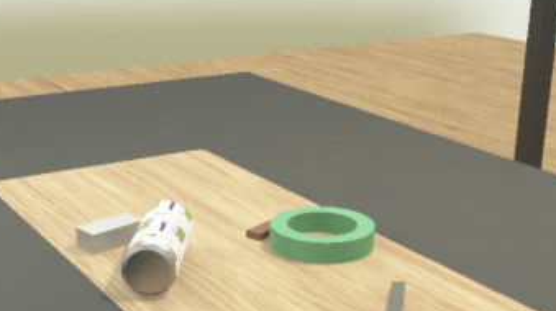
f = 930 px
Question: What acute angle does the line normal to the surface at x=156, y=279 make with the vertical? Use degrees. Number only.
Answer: 90

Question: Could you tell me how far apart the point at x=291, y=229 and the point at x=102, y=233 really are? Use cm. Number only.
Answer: 19.9

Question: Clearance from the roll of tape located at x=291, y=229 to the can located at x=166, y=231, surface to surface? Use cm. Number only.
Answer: 8.3

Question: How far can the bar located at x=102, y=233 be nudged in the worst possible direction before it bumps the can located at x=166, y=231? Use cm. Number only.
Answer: 1.6

